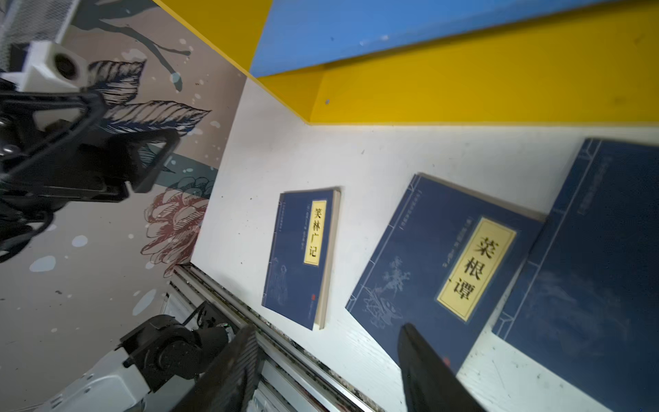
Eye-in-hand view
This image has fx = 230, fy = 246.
How far ahead of the fingertips is the blue board @ (316,32), measured along the gripper's pointing direction?
[a] 15.5 centimetres
[b] 23.9 centimetres
b

How far ahead of the fingertips is the navy book @ (580,315), measured along the gripper's pointing direction?
[a] 3.1 centimetres
[b] 6.2 centimetres
[c] 1.6 centimetres
b

The navy book @ (580,315) on the left side of the tool?
[a] No
[b] Yes
a

Where does the blue board @ (316,32) lie vertically with respect to the gripper's line of approach, according to the wrist camera?
[a] 12.9 centimetres up
[b] 12.9 centimetres down
a

lateral delta fingertips to the blue board @ (316,32)
In cm, please.
0.9 centimetres to the left.

